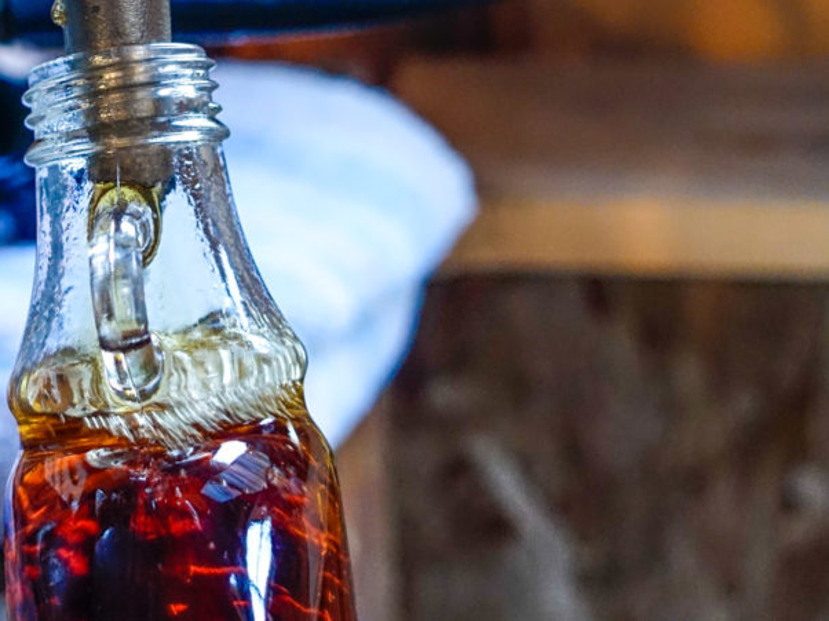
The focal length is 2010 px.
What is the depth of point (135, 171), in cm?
27.6
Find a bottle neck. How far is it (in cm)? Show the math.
Position in the image: (143, 262)
Opposite edges: (116, 53), (168, 444)
Size in the image = sqrt((168 - 116)**2 + (444 - 53)**2) = 394 px
Real size ~ 5.7 cm
Depth = focal length * real size / size in the image = 2010 * 5.7 / 394 = 29.1 cm
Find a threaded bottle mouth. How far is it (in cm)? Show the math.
Position in the image: (121, 102)
Opposite edges: (29, 114), (216, 87)
Size in the image = sqrt((216 - 29)**2 + (114 - 87)**2) = 189 px
Real size ~ 2.6 cm
Depth = focal length * real size / size in the image = 2010 * 2.6 / 189 = 27.7 cm
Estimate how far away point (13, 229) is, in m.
0.543
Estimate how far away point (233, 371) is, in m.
0.293
